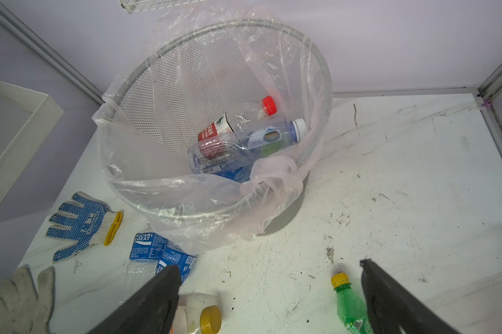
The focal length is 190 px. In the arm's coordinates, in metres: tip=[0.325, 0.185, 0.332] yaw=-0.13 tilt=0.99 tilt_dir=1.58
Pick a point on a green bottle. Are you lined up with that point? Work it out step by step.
Green bottle: at (351, 304)
Spot straight below the gripper: (298, 275)
Offset right in the picture ≈ 0.082 m
Offset up in the picture ≈ -0.039 m
Picture right, in the arm's axes = (cos(yaw), sin(yaw)) = (cos(-0.13), sin(-0.13)) = (0.992, -0.130)
Picture up, in the arm's axes = (-sin(yaw), cos(yaw)) = (0.130, 0.992)
Move = offset right × picture right + offset up × picture up = 0.082 × (0.992, -0.130) + (-0.039) × (0.130, 0.992) = (0.076, -0.049) m
New position = tip + move = (0.325, 0.185) + (0.076, -0.049) = (0.401, 0.136) m
Distance to move = √(0.076² + (-0.049)²) = 0.090 m
Lined up (within 0.02 m)? 0.090 ≥ 0.02, so no
